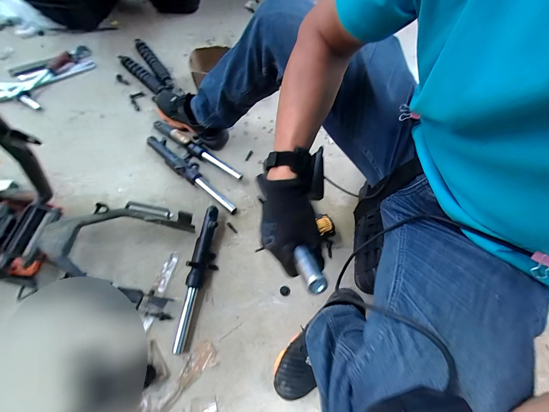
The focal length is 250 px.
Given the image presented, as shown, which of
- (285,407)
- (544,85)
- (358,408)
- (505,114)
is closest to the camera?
(544,85)

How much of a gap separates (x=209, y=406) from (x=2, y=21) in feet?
5.513

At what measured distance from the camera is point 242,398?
1.809 feet

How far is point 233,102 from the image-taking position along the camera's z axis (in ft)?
2.047

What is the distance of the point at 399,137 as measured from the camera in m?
0.395

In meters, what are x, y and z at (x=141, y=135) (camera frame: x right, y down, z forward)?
(-0.448, -0.236, 0.848)

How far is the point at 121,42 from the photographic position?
3.390ft

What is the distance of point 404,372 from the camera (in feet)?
0.652

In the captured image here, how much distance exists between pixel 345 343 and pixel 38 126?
3.631 feet

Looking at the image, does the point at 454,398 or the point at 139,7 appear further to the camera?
the point at 139,7

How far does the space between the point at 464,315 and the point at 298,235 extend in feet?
0.606

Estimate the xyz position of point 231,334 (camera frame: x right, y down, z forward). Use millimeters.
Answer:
(-102, 309, 605)

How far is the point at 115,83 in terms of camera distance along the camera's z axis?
918 millimetres

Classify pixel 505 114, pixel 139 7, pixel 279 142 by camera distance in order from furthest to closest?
pixel 139 7, pixel 279 142, pixel 505 114

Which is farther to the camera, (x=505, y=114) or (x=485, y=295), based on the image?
(x=485, y=295)

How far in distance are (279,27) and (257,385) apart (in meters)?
0.728

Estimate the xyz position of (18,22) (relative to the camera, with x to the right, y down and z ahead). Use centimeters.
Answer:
(-110.3, -79.1, 108.3)

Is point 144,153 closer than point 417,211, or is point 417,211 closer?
point 417,211

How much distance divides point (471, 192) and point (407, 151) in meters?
0.125

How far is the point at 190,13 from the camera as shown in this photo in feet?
3.703

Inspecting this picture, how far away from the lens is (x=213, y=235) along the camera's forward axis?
68.4cm

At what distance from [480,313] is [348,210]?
1.656ft

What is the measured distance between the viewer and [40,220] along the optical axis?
1.919 ft
